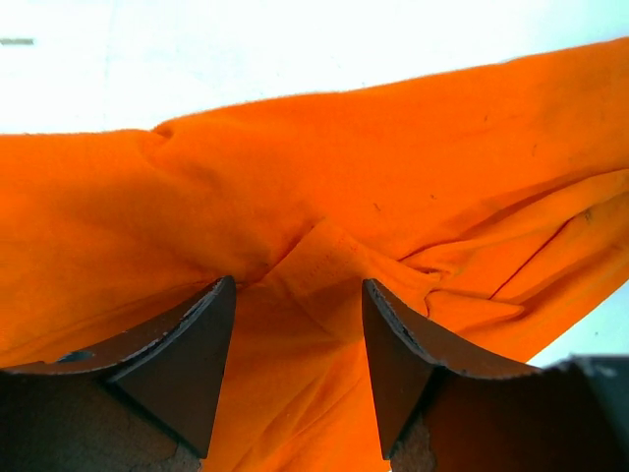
lens-to-spot at pixel <345, 125> distance: 7.5 inches.
depth margin the spot at pixel <88, 205> over the spot at pixel <186, 396>: 1.5 inches.
camera depth of the spot at pixel <158, 366>: 3.0 inches.
the spot at pixel <445, 149> z-depth: 8.7 inches.
the spot at pixel <445, 149> to the spot at pixel <158, 366> dist: 7.7 inches.
depth at the spot at pixel <405, 239>: 8.3 inches.
